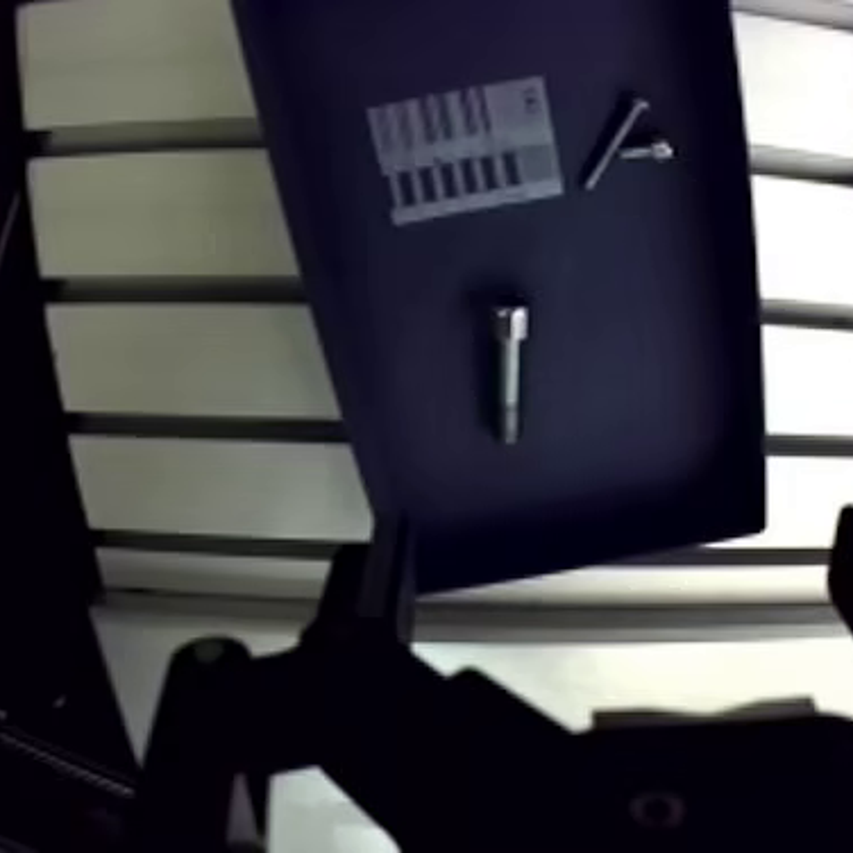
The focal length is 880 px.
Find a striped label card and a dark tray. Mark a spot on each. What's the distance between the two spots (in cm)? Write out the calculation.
Striped label card: pixel (466, 150), depth ≈ 24.0 cm
Dark tray: pixel (652, 386), depth ≈ 27.9 cm
Offset in the image plane ≈ 8.9 cm
Depth offset = 27.9 − 24.0 = 3.9 cm
Distance = √(offset in the image plane² + depth offset²) = √(8.9² + 3.9²) = 9.7 cm
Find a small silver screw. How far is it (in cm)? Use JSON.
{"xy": [649, 153], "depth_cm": 23.5}
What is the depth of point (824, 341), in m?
0.278
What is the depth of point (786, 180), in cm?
25.2
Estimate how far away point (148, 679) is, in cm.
33.1
